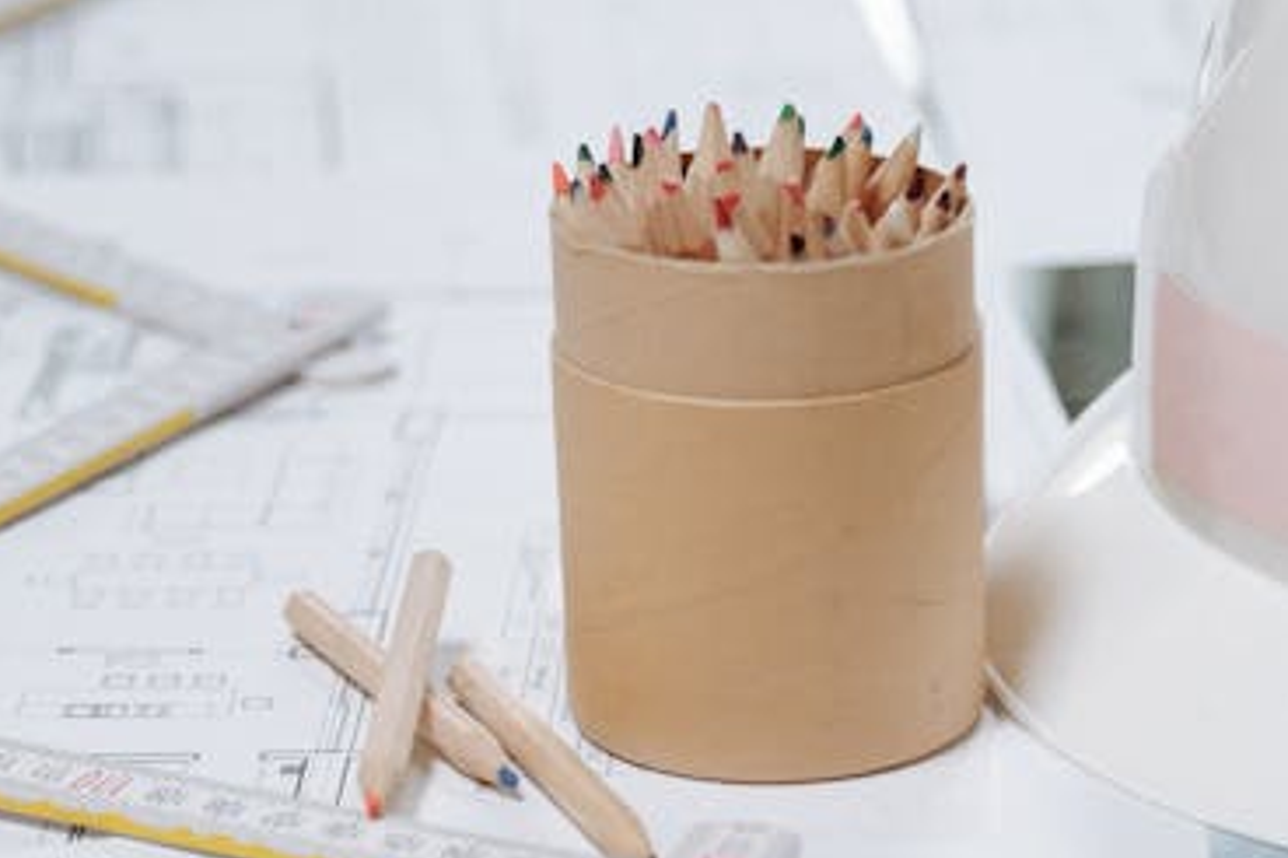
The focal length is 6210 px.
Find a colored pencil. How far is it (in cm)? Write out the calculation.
Pixel: (400, 681)
Opposite edges: (372, 817), (435, 551)
Span in pixels = √((435 - 372)² + (817 - 551)²) = 273 px
Physical span ≈ 4.9 cm
Depth = focal length · physical span / span in pixels = 6210 · 4.9 / 273 = 111.5 cm
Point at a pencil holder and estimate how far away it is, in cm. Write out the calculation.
Pixel: (771, 506)
Opposite edges: (750, 267), (792, 779)
Span in pixels = √((792 - 750)² + (779 - 267)²) = 514 px
Physical span ≈ 8.8 cm
Depth = focal length · physical span / span in pixels = 6210 · 8.8 / 514 = 106.3 cm
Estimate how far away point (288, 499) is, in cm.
120.3
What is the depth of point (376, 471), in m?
1.22
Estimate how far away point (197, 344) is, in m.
1.27
